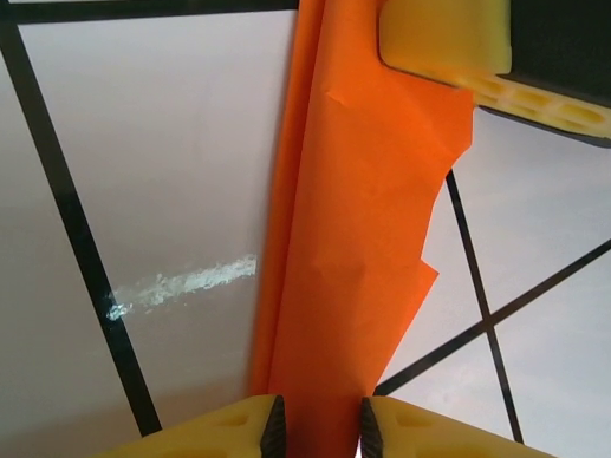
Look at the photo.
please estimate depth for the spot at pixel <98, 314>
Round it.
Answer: 9 cm
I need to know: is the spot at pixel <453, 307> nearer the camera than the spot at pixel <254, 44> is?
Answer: no
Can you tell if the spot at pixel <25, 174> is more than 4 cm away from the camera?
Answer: yes
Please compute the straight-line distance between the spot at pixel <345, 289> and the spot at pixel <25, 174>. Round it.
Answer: 7 cm
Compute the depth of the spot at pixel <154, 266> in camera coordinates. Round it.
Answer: 9 cm
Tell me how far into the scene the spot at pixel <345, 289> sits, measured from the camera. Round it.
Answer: 11 cm
